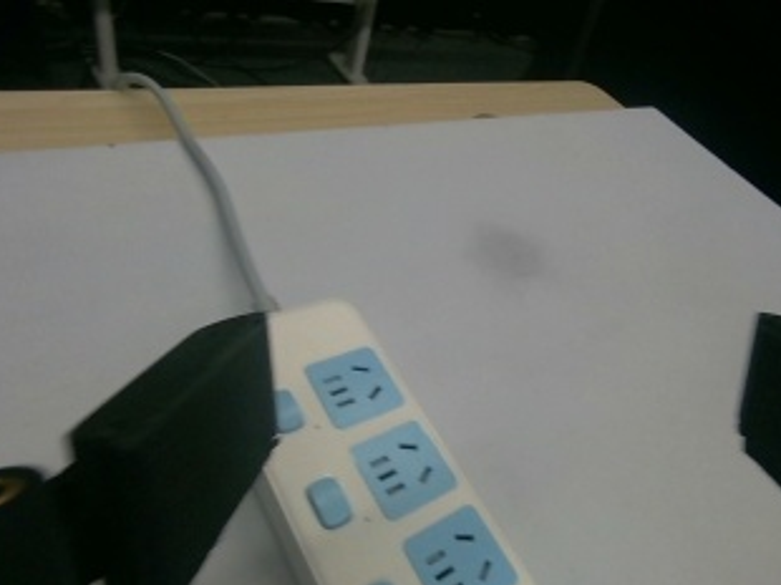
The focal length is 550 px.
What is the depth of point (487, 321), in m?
0.332
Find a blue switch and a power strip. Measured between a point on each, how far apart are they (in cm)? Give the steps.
Blue switch: pixel (326, 495), depth ≈ 20.0 cm
Power strip: pixel (389, 535), depth ≈ 19.9 cm
Gap across the image ≈ 2.7 cm
Depth gap = 20.0 − 19.9 = 0.1 cm
Total distance = √(gap across the image² + depth gap²) = √(2.7² + 0.1²) = 2.7 cm
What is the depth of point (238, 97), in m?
0.436
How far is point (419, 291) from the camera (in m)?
0.331
